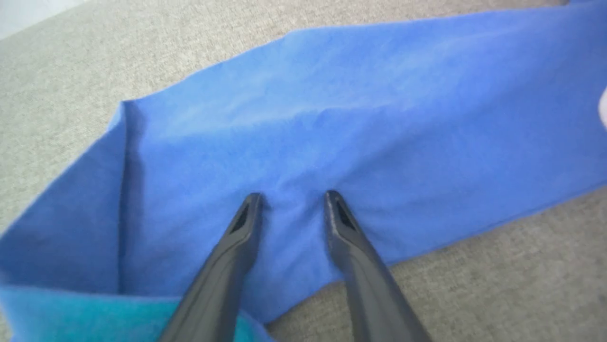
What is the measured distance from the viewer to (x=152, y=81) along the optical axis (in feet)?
0.44

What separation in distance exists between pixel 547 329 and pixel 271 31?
0.603 ft

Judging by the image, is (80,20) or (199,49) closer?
(199,49)

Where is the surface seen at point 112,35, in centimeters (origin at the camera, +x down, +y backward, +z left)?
(-9.3, -16.0, 13.6)

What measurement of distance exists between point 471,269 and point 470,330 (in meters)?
0.02

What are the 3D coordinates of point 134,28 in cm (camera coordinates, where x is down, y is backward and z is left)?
(-9.7, -16.0, 11.8)

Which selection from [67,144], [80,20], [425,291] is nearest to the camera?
[425,291]

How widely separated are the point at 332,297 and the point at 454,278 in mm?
45

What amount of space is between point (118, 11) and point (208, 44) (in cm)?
10.4

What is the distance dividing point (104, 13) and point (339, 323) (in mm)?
266

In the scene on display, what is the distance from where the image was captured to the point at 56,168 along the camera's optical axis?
118 mm

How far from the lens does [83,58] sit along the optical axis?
15.4cm

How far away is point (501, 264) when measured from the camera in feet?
0.27

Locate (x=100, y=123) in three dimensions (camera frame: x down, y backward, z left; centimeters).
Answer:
(-2.4, -12.7, 11.2)

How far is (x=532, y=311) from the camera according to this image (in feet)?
0.25

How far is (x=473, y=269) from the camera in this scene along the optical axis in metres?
0.08

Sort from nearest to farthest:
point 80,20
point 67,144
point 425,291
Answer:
1. point 425,291
2. point 67,144
3. point 80,20

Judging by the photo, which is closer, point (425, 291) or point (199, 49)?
point (425, 291)

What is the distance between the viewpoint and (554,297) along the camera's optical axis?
0.250 ft

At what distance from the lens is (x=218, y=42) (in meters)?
0.14

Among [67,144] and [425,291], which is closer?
[425,291]

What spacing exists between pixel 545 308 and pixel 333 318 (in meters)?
0.07

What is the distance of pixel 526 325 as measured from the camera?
0.07 m
